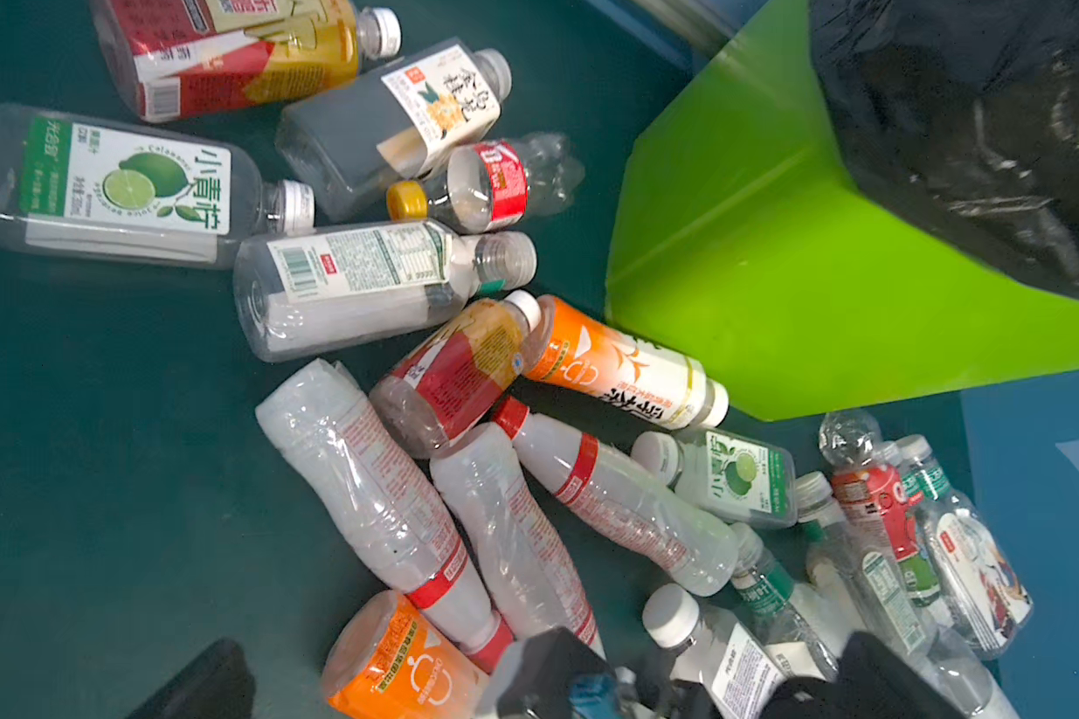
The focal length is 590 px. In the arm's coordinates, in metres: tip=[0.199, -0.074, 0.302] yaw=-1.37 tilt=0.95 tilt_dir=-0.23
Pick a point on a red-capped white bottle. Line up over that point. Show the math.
Red-capped white bottle: at (619, 499)
Spot straight below the gripper: (270, 591)
Offset right in the picture ~ 0.205 m
Offset up in the picture ~ 0.049 m
Picture right, in the arm's axes = (cos(yaw), sin(yaw)) = (cos(-1.37), sin(-1.37)) = (0.199, -0.980)
Picture up, in the arm's axes = (-sin(yaw), cos(yaw)) = (0.980, 0.199)
Move = offset right * picture right + offset up * picture up = 0.205 * (0.199, -0.980) + 0.049 * (0.980, 0.199) = (0.089, -0.191) m
Target = tip + move = (0.199, -0.074) + (0.089, -0.191) = (0.288, -0.265) m
Distance to move = sqrt(0.089**2 + (-0.191)**2) = 0.211 m
Lined up before the move (within 0.02 m)? 0.211 >= 0.02, so no
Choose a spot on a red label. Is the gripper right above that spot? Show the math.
Red label: at (502, 164)
Spot straight below the gripper: (270, 591)
Offset right in the picture ~ 0.104 m
Offset up in the picture ~ 0.256 m
Picture right, in the arm's axes = (cos(yaw), sin(yaw)) = (cos(-1.37), sin(-1.37)) = (0.199, -0.980)
Picture up, in the arm's axes = (-sin(yaw), cos(yaw)) = (0.980, 0.199)
Move = offset right * picture right + offset up * picture up = 0.104 * (0.199, -0.980) + 0.256 * (0.980, 0.199) = (0.272, -0.051) m
Target = tip + move = (0.199, -0.074) + (0.272, -0.051) = (0.471, -0.125) m
Distance to move = sqrt(0.272**2 + (-0.051)**2) = 0.277 m
Lined up (within 0.02 m)? 0.277 >= 0.02, so no
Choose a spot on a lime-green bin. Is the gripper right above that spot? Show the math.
Lime-green bin: at (823, 306)
Spot straight below the gripper: (270, 591)
Offset right in the picture ~ 0.320 m
Offset up in the picture ~ 0.170 m
Picture right, in the arm's axes = (cos(yaw), sin(yaw)) = (cos(-1.37), sin(-1.37)) = (0.199, -0.980)
Picture up, in the arm's axes = (-sin(yaw), cos(yaw)) = (0.980, 0.199)
Move = offset right * picture right + offset up * picture up = 0.320 * (0.199, -0.980) + 0.170 * (0.980, 0.199) = (0.230, -0.280) m
Target = tip + move = (0.199, -0.074) + (0.230, -0.280) = (0.429, -0.354) m
Distance to move = sqrt(0.230**2 + (-0.280)**2) = 0.362 m
Lined up (within 0.02 m)? 0.362 >= 0.02, so no
